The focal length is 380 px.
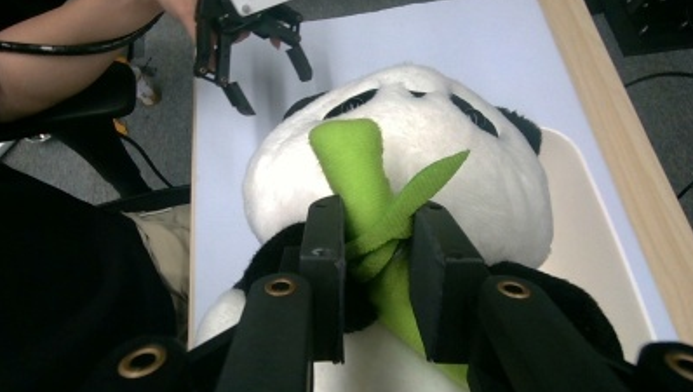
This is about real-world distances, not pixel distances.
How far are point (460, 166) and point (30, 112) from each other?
1.824ft

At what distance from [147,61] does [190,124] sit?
0.347 meters

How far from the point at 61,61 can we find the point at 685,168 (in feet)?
5.011

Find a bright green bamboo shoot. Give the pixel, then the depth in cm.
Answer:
(370,206), 10.6 cm

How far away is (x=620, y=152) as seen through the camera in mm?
483

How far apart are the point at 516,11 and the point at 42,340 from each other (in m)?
0.729

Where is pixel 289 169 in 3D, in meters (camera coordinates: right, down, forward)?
(-0.021, -0.010, 0.141)

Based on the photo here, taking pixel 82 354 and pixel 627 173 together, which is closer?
pixel 82 354

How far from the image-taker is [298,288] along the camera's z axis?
0.069 metres

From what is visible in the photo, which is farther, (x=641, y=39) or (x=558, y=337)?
(x=641, y=39)

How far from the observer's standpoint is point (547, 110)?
19.33 inches

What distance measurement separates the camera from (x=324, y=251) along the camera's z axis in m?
0.077

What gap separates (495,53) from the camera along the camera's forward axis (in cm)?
52.8

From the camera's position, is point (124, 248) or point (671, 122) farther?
point (671, 122)

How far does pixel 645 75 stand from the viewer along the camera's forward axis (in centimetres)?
128.0

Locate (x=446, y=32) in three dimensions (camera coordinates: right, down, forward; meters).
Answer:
(0.143, -0.235, 0.546)

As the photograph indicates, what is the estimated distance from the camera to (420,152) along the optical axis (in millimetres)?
129

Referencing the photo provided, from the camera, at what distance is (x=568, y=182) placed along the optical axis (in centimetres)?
33.3
